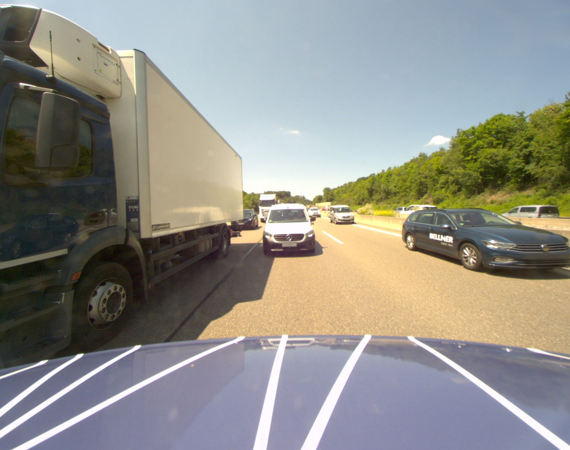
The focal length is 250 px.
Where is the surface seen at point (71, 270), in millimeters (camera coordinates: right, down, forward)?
(-2151, 451, 2493)

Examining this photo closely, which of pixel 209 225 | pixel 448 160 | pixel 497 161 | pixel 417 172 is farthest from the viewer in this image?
pixel 417 172

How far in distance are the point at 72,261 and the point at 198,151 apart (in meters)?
3.79

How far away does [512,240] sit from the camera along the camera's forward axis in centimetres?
559

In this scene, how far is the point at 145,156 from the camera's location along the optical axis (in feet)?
13.2

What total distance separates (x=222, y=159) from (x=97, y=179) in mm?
5077

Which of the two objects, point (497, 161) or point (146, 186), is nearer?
point (146, 186)

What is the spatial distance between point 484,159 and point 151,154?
54658 mm

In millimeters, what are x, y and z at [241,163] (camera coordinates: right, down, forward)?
(-1925, -2741, 10734)

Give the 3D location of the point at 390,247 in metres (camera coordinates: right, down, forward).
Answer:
(4.30, 0.89, 10.09)

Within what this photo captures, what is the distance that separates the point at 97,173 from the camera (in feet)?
9.56

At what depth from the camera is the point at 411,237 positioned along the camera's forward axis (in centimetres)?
839

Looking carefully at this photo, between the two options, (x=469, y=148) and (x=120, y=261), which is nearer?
(x=120, y=261)

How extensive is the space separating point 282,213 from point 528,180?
5105 centimetres

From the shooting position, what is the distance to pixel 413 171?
72.0 metres

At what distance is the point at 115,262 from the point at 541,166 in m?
51.2

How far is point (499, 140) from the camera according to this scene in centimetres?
4705

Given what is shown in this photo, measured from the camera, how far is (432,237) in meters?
7.21

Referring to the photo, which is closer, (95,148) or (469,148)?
(95,148)

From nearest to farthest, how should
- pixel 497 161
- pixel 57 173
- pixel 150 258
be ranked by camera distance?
pixel 57 173 → pixel 150 258 → pixel 497 161

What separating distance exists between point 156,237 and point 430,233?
713cm

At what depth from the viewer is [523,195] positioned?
121 feet

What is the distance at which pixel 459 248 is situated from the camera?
6037mm
